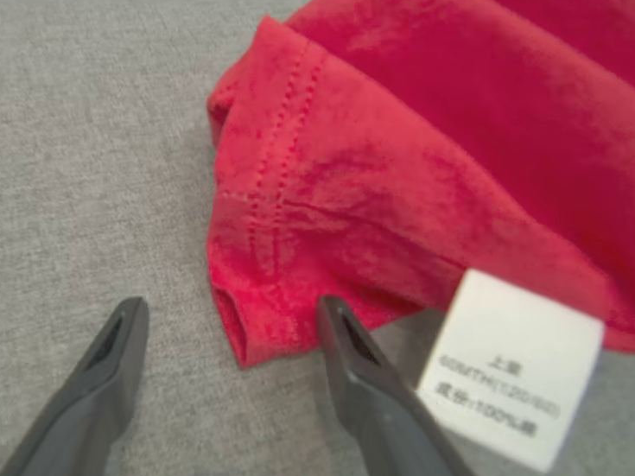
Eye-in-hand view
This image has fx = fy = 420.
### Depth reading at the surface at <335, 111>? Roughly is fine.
~0.10 meters

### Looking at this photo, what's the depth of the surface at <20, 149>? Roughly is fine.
~0.11 meters

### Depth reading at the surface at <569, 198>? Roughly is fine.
~0.09 meters

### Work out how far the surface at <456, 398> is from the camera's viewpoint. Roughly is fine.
~0.08 meters

